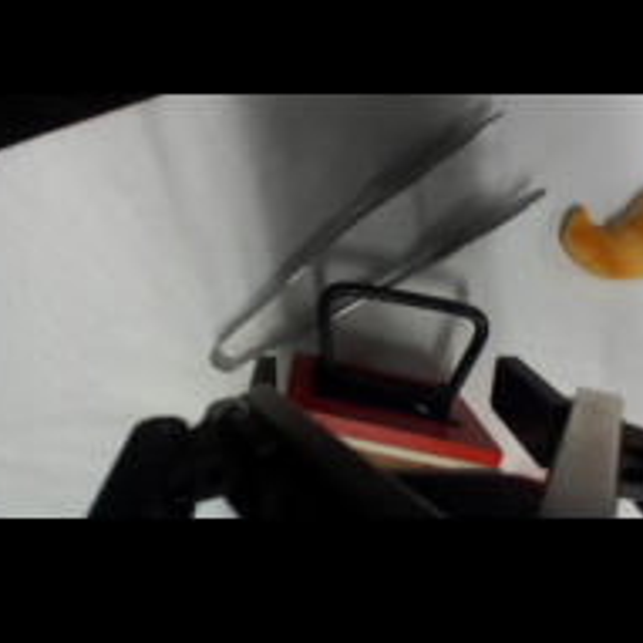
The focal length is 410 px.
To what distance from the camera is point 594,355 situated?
28.7 centimetres

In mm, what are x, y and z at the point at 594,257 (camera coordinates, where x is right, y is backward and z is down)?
(169, -260, -40)

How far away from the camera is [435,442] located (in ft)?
0.69

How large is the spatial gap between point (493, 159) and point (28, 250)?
1.041 ft

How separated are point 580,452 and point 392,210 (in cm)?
20.3

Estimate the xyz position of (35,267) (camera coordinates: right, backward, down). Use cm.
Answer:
(-20.4, -28.1, -3.9)

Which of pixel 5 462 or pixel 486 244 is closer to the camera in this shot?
pixel 486 244

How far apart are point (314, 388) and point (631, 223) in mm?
217

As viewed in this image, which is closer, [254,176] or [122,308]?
[254,176]

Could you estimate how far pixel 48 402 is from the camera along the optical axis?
1.023 feet

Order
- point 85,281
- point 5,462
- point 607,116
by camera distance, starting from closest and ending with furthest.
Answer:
point 607,116 < point 85,281 < point 5,462

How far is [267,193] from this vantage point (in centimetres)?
26.3

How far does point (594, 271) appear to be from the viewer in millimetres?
264

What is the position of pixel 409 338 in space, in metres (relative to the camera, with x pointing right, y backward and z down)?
(0.061, -0.289, 0.012)

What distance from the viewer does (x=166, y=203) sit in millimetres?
266

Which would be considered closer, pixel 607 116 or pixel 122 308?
pixel 607 116

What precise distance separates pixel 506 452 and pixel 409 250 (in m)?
0.17

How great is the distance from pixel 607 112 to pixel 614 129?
0.01m

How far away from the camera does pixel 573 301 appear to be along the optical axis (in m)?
0.28

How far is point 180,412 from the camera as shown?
31.0 cm

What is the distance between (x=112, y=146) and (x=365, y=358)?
22.1 cm

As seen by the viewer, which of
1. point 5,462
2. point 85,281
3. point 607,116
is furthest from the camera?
point 5,462

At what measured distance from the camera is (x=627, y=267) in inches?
10.18
